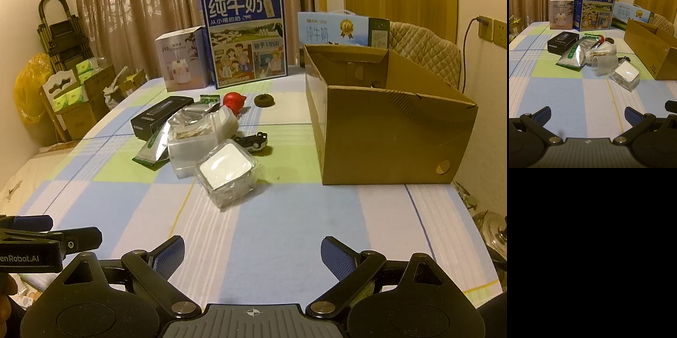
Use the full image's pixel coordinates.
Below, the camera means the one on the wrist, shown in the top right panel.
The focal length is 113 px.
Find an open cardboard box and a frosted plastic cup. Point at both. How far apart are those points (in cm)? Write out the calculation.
Open cardboard box: at (659, 52), depth ≈ 30.3 cm
Frosted plastic cup: at (604, 65), depth ≈ 30.4 cm
Offset in the image plane ≈ 19.1 cm
Depth offset = 30.4 − 30.3 = 0.1 cm
Straight-line distance = √(offset in the image plane² + depth offset²) = √(19.1² + 0.1²) = 19.1 cm
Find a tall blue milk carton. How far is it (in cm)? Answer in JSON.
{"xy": [595, 9], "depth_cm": 53.4}
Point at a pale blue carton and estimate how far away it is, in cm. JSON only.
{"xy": [631, 15], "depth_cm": 61.4}
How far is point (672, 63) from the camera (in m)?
0.29
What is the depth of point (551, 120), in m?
0.20
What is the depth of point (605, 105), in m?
0.24
